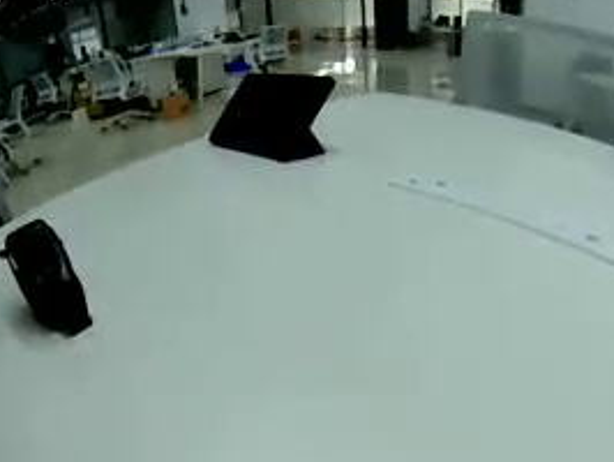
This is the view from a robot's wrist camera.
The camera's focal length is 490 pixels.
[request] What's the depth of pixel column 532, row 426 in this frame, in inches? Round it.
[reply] 10
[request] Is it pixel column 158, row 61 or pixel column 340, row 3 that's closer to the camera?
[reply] pixel column 158, row 61
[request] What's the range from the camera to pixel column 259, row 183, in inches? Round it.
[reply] 25
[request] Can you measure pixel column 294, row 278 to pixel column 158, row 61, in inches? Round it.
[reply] 190
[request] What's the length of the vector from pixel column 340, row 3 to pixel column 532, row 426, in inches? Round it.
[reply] 251
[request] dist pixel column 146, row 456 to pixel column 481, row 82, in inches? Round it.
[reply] 48
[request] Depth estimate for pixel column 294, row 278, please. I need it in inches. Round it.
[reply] 17
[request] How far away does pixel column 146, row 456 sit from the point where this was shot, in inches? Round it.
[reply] 10
